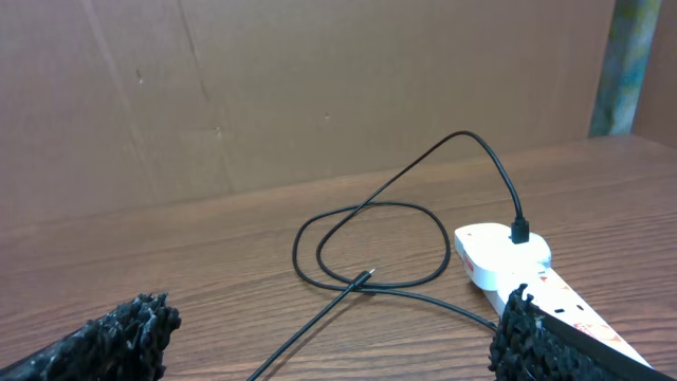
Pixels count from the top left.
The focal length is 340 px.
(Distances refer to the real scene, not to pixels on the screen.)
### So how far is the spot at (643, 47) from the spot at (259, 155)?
67.6 cm

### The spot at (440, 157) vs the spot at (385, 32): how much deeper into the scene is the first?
8.9 cm

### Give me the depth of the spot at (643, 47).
56.8 cm

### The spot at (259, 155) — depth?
62.1 cm

